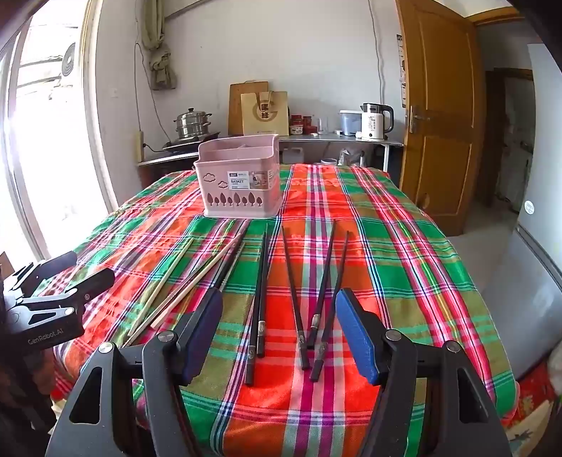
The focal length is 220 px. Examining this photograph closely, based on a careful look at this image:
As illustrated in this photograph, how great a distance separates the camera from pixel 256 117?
1.339m

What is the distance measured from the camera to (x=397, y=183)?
1.342 metres

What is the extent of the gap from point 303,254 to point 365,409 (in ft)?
0.684

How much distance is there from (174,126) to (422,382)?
2107 millimetres

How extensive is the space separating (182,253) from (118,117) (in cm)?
147.3

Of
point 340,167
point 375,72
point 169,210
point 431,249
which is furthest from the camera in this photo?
point 375,72

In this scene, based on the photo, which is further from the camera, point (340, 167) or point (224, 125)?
point (224, 125)

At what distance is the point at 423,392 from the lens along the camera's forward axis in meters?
0.116

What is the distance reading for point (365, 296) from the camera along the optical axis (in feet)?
0.727

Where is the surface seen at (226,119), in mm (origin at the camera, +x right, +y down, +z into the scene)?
(-441, -892, 1605)

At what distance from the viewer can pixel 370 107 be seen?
109.6 cm

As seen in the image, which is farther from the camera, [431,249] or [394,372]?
[431,249]

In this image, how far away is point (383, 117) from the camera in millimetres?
1099

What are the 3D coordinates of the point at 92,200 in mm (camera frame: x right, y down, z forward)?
(-1320, -216, 1116)

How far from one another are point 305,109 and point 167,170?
1.155 m

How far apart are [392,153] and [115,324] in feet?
4.945

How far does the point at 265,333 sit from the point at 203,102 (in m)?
1.881

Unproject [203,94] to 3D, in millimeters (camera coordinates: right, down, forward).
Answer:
(-638, -1122, 1501)

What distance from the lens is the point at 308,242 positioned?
0.318 metres

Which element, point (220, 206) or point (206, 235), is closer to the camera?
point (206, 235)

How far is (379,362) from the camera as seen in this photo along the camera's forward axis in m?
0.061

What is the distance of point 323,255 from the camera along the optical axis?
0.956 ft

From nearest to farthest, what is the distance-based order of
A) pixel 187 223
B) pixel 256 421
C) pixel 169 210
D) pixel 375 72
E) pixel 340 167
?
pixel 256 421 < pixel 187 223 < pixel 169 210 < pixel 340 167 < pixel 375 72
